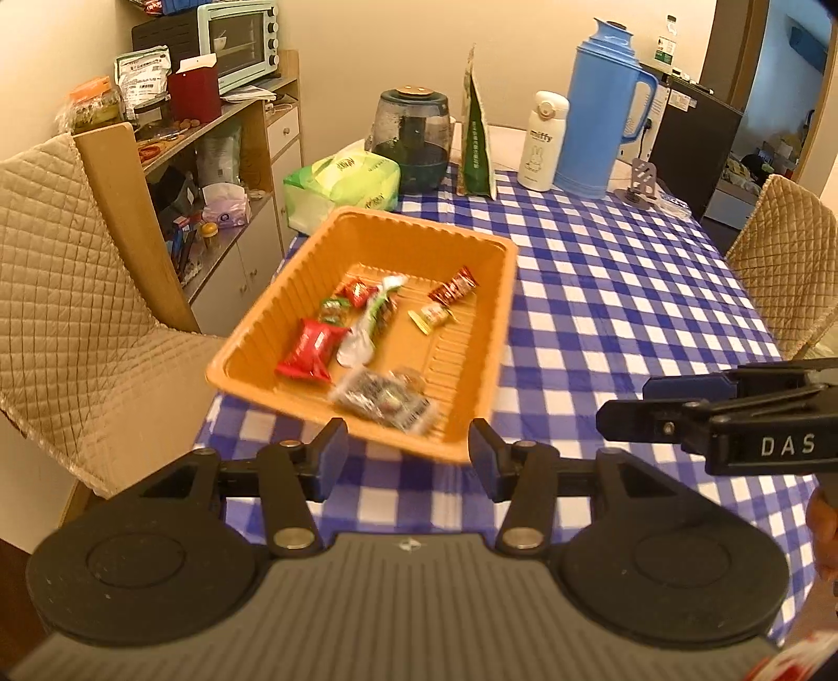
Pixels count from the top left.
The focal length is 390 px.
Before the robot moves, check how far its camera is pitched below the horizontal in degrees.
48°
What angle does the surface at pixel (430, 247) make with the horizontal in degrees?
74°
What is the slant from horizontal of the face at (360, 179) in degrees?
35°
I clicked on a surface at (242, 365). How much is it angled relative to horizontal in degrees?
74°
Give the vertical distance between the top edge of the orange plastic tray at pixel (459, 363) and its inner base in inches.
2.6 inches
